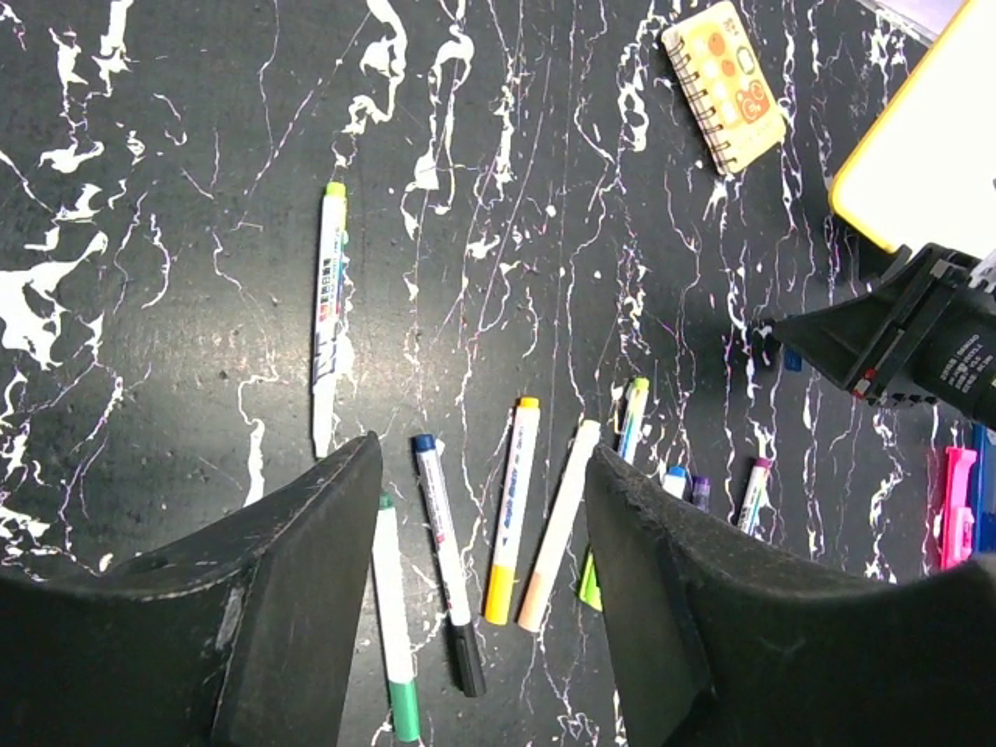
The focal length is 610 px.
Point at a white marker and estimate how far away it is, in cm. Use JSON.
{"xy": [571, 483], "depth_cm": 35.2}
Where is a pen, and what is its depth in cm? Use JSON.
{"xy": [433, 483], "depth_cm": 30.8}
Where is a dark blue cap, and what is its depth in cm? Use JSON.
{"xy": [424, 442], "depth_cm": 30.6}
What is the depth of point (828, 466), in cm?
48.5
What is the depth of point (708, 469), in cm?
41.7
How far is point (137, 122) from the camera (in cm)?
25.4
